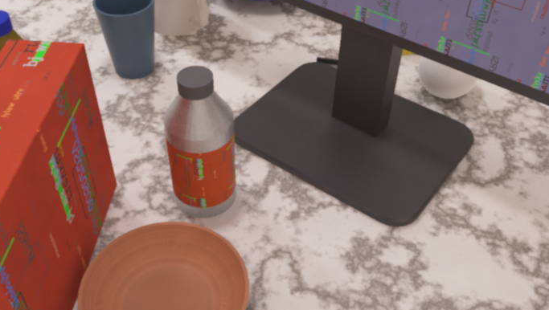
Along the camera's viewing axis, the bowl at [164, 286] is 51 cm out.
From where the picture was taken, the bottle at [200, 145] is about 51 cm away.
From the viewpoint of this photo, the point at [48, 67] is 46 cm away.
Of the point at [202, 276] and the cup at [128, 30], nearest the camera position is the point at [202, 276].
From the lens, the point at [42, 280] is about 43 cm away.
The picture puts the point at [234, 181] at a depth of 57 cm.
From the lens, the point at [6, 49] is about 47 cm away.
